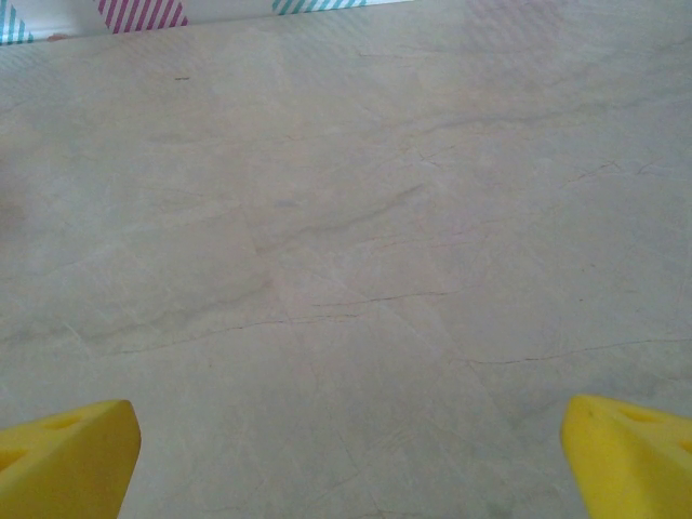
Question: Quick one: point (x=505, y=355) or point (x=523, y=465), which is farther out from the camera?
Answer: point (x=505, y=355)

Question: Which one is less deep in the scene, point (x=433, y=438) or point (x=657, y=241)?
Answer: point (x=433, y=438)

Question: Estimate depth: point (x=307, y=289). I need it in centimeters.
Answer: 19.8

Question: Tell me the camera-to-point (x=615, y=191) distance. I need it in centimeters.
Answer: 21.1

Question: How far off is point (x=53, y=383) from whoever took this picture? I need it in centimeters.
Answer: 18.5

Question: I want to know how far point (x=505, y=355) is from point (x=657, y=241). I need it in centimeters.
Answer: 9.3

